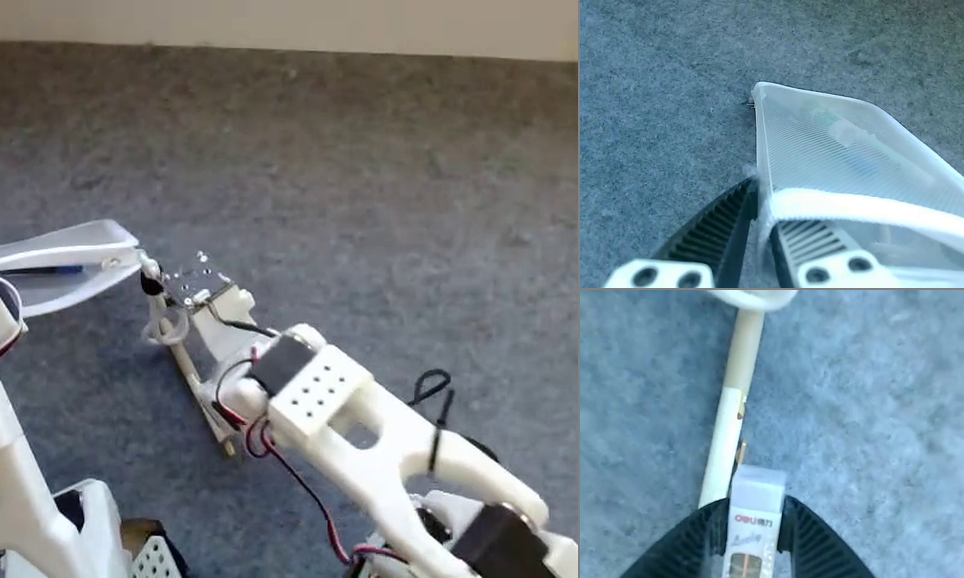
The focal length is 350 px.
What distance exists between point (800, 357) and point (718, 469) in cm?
5.9

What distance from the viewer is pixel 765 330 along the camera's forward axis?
0.148 meters

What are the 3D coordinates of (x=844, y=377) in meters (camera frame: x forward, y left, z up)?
(0.150, -0.031, 0.024)

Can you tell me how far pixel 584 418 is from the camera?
0.159 metres

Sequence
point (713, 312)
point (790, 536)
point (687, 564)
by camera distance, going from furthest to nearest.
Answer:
point (713, 312) → point (790, 536) → point (687, 564)

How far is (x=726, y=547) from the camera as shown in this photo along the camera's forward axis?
0.117 metres

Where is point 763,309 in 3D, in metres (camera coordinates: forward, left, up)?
(0.145, 0.004, 0.051)

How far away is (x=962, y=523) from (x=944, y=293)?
9.8 centimetres

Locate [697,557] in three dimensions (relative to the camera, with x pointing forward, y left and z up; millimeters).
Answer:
(95, 20, -33)

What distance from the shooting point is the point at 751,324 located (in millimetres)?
142

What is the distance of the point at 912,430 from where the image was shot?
15.2 cm

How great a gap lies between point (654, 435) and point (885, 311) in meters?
0.112

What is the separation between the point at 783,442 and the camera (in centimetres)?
15.5

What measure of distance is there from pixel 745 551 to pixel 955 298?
128mm

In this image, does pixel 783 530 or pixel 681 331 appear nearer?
pixel 783 530

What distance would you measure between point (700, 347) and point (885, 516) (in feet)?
0.363

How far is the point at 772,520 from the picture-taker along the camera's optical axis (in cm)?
11.4

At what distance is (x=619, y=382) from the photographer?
15.5 centimetres

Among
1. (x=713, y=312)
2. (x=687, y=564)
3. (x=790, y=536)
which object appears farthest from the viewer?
(x=713, y=312)

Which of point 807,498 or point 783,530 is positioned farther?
point 807,498

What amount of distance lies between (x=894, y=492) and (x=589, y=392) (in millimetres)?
142

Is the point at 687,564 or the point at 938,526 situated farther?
the point at 938,526

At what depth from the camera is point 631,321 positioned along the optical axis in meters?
0.150
